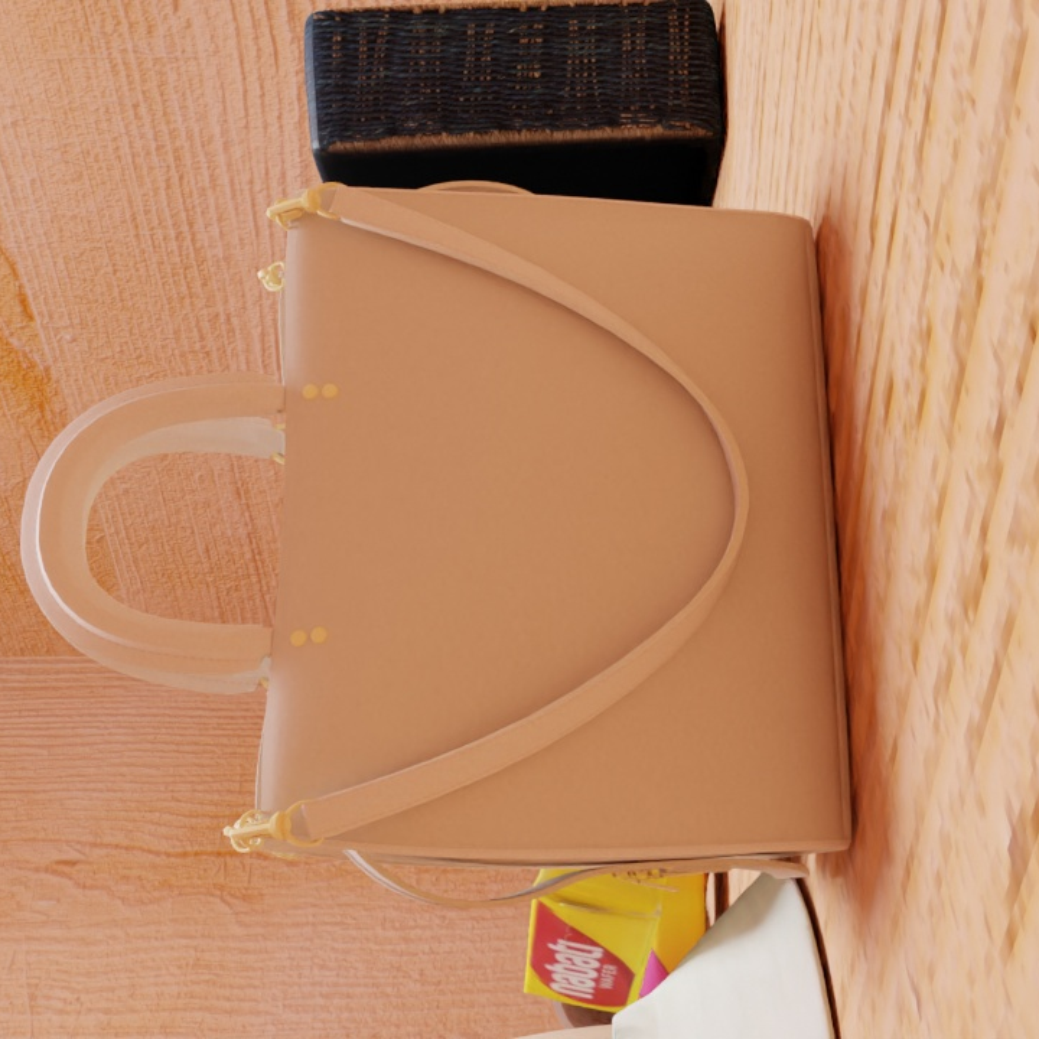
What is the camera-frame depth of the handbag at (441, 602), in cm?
34.8
